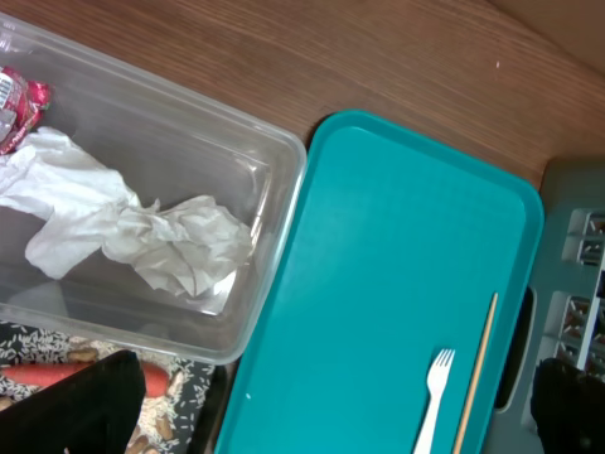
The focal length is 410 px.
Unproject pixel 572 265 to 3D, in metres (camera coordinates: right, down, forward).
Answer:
(0.298, 0.043, 0.424)

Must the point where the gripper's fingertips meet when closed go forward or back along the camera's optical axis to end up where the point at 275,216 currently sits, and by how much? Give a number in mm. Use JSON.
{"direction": "forward", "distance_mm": 310}

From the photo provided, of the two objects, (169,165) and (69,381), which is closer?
(69,381)

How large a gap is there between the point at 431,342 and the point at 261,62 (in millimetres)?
357

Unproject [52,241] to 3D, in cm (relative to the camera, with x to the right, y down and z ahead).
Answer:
(-20.5, 1.2, 35.5)

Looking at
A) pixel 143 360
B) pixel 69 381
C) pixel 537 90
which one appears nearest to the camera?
pixel 69 381

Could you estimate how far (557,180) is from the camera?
473 millimetres

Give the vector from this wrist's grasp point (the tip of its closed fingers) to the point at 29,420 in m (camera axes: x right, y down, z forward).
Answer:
(-0.050, -0.004, -0.029)

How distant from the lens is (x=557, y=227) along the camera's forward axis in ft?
1.495

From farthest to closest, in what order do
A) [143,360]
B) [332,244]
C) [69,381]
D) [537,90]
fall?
[537,90] → [332,244] → [143,360] → [69,381]

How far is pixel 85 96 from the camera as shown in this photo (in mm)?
379

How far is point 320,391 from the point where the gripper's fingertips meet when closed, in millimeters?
368

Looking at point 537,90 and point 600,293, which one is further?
point 537,90

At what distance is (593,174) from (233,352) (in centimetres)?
42.3

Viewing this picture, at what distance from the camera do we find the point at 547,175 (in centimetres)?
49.0

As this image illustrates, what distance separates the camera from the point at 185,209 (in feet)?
1.170

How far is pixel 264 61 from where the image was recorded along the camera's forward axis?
0.418 metres

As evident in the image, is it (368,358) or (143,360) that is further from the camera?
(368,358)

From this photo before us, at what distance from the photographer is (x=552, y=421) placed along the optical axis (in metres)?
0.082

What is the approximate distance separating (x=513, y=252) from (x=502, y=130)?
0.151 metres

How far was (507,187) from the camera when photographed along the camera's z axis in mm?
474

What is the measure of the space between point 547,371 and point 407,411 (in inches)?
16.40

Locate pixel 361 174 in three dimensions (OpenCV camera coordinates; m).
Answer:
(0.064, -0.056, 0.440)

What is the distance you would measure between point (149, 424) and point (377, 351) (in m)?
0.237

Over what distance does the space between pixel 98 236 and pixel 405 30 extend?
376 mm

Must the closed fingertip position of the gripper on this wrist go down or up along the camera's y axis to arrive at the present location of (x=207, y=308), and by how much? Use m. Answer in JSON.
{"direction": "down", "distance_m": 0.046}

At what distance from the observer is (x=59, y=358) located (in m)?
0.380
